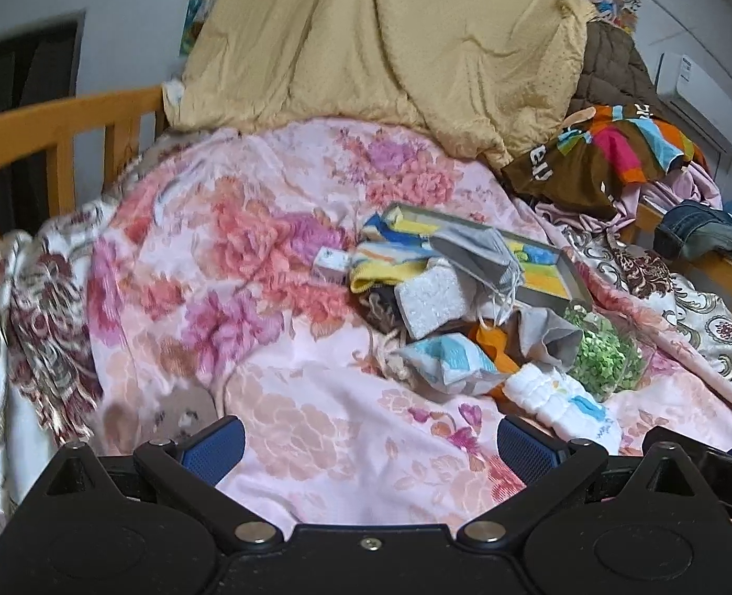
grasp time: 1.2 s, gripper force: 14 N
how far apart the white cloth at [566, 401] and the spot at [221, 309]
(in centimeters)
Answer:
31.0
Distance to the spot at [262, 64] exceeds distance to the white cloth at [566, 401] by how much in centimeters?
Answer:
67.3
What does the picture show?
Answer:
A black gripper reaches over a bed with a pink floral cover, where a pile of cloths and other small items lies beside some greenery.
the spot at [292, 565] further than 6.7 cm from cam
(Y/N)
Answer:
N.
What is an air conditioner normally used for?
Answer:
It is used to cool the air in a room.
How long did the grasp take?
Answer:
The grasp took 1.2 s.
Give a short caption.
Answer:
Cluttered pile on a floral bedspread
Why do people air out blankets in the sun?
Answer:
Sunlight and fresh air help dry out moisture and reduce musty smells.
